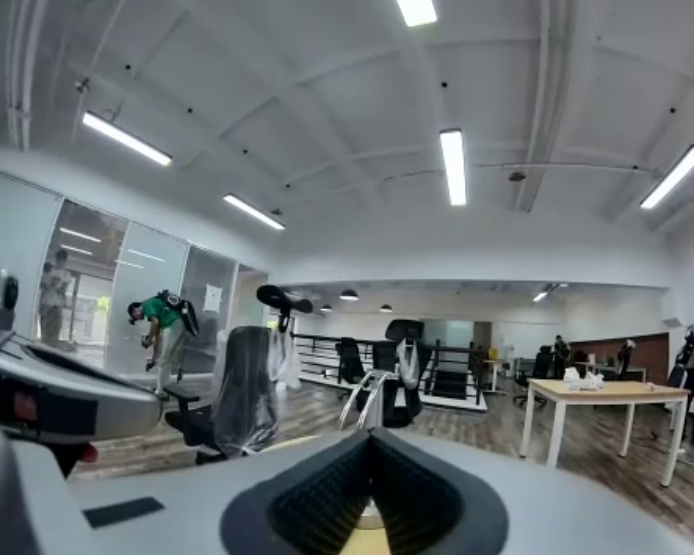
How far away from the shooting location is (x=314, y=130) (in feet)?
10.337

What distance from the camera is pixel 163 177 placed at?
12.100 feet

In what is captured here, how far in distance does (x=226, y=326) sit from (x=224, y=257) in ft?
4.583

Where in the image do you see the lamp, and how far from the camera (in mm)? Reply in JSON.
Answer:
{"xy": [453, 168], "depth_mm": 2289}

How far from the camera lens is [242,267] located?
5111mm

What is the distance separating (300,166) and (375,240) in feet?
6.286

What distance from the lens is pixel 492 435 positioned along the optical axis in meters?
2.035

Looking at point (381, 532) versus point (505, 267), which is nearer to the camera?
point (381, 532)

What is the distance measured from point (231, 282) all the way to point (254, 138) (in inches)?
108.60

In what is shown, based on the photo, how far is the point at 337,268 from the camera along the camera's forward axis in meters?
4.879

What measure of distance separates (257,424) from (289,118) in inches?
141.77

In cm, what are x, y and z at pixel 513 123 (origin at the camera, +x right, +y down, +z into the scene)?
(191.2, -193.4, 226.1)

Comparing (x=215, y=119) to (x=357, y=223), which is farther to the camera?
(x=357, y=223)

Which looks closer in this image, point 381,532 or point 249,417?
point 381,532

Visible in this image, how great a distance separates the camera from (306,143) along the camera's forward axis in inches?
137.83

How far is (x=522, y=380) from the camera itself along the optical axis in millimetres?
3528

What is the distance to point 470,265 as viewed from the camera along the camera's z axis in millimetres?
3631

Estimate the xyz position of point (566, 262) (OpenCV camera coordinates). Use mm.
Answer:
(3414, -359, 2884)
